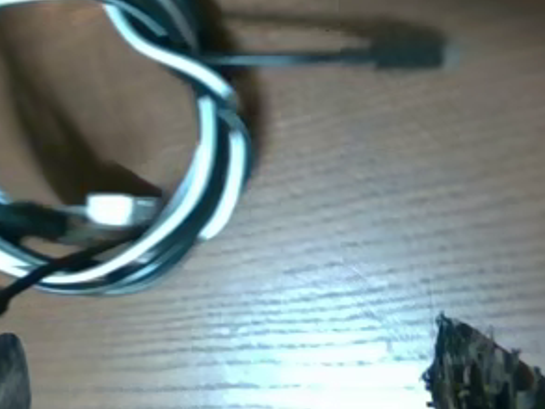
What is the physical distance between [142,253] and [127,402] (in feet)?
0.24

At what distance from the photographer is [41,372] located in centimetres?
25.5

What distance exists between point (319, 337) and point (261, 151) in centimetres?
7.0

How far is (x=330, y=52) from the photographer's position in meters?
0.20

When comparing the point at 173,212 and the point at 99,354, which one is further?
the point at 99,354

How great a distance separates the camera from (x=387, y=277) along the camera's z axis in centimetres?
21.2

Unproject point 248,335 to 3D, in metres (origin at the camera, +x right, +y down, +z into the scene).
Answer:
(-0.010, 0.049, 0.229)

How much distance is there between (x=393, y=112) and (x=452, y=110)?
0.02m

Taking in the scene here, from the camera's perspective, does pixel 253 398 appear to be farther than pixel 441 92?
Yes

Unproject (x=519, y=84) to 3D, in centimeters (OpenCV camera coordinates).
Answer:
(7.6, -3.7, 19.2)

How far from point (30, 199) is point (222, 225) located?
0.276 feet

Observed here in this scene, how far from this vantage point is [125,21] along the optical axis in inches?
7.79

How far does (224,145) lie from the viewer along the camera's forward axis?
20.7 centimetres

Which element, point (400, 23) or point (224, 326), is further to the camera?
point (224, 326)

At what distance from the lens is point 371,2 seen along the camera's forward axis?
0.20 meters

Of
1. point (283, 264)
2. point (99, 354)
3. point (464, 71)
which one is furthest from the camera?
point (99, 354)

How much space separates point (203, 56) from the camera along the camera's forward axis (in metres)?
0.21

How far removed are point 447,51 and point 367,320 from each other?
94 mm

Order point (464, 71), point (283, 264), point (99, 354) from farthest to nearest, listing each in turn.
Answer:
point (99, 354) → point (283, 264) → point (464, 71)

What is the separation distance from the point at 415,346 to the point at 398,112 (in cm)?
8.0

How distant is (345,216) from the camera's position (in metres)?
0.21

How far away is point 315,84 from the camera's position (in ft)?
0.68

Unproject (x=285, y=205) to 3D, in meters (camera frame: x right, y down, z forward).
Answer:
(0.004, 0.000, 0.216)
